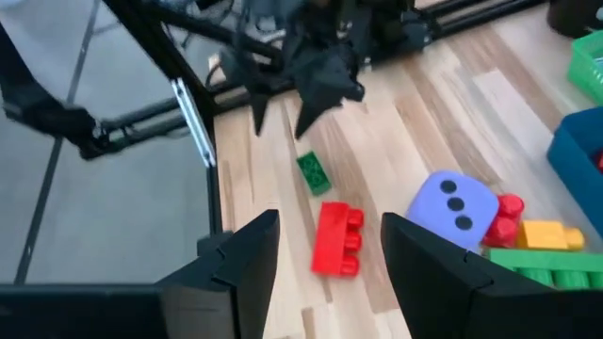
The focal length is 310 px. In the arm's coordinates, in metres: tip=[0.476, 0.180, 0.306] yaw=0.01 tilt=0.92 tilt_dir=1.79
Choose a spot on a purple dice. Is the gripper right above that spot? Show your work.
Purple dice: pixel (453, 208)
Where the gripper would land: (377, 314)
Offset right in the picture ≈ 0.097 m
Offset up in the picture ≈ 0.095 m
Picture right, in the arm's axes = (cos(yaw), sin(yaw)) = (cos(0.01), sin(0.01)) = (1.000, 0.010)
Picture up, in the arm's axes = (-sin(yaw), cos(yaw)) = (-0.010, 1.000)
Move = offset right × picture right + offset up × picture up = 0.097 × (1.000, 0.010) + 0.095 × (-0.010, 1.000) = (0.096, 0.096) m
Goal = tip + move = (0.476, 0.180) + (0.096, 0.096) = (0.572, 0.276) m
Distance to move = √(0.096² + 0.096²) = 0.136 m
Lined up (within 0.02 m)? 0.136 ≥ 0.02, so no
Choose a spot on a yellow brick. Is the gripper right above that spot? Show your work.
Yellow brick: pixel (545, 234)
Where the gripper would land: (377, 314)
Offset right in the picture ≈ 0.195 m
Offset up in the picture ≈ 0.073 m
Picture right, in the arm's axes = (cos(yaw), sin(yaw)) = (cos(0.01), sin(0.01)) = (1.000, 0.010)
Picture up, in the arm's axes = (-sin(yaw), cos(yaw)) = (-0.010, 1.000)
Move = offset right × picture right + offset up × picture up = 0.195 × (1.000, 0.010) + 0.073 × (-0.010, 1.000) = (0.194, 0.075) m
Goal = tip + move = (0.476, 0.180) + (0.194, 0.075) = (0.670, 0.255) m
Distance to move = √(0.194² + 0.075²) = 0.208 m
Lined up (within 0.02 m)? 0.208 ≥ 0.02, so no
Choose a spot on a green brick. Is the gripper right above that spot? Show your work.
Green brick: pixel (308, 163)
Where the gripper would land: (377, 314)
Offset right in the picture ≈ -0.077 m
Offset up in the picture ≈ 0.211 m
Picture right, in the arm's axes = (cos(yaw), sin(yaw)) = (cos(0.01), sin(0.01)) = (1.000, 0.010)
Picture up, in the arm's axes = (-sin(yaw), cos(yaw)) = (-0.010, 1.000)
Move = offset right × picture right + offset up × picture up = -0.077 × (1.000, 0.010) + 0.211 × (-0.010, 1.000) = (-0.079, 0.210) m
Goal = tip + move = (0.476, 0.180) + (-0.079, 0.210) = (0.397, 0.390) m
Distance to move = √((-0.079)² + 0.210²) = 0.224 m
Lined up (within 0.02 m)? 0.224 ≥ 0.02, so no
